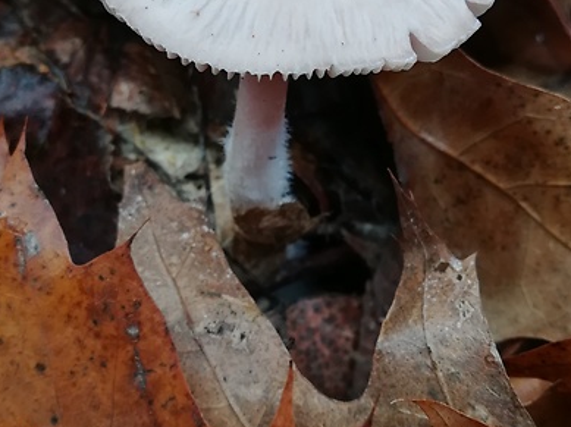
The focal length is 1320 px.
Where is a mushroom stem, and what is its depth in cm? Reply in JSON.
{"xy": [259, 146], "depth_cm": 17.2}
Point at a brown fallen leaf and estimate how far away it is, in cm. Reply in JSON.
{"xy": [52, 420], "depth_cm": 14.3}
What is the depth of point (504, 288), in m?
0.17
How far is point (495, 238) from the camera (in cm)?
16.8
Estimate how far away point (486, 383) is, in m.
0.15
